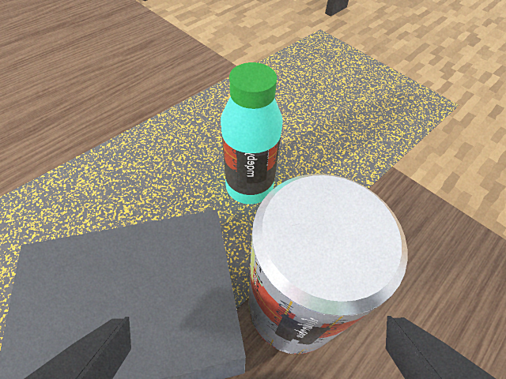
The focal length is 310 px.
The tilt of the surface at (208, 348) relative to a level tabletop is 0 deg.
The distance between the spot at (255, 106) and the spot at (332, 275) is 11.9 cm.
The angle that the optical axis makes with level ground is 56 deg.
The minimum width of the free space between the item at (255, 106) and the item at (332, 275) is 5.9 cm.
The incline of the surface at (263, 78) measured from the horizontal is 0 deg.
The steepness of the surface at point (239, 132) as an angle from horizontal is 68 deg.
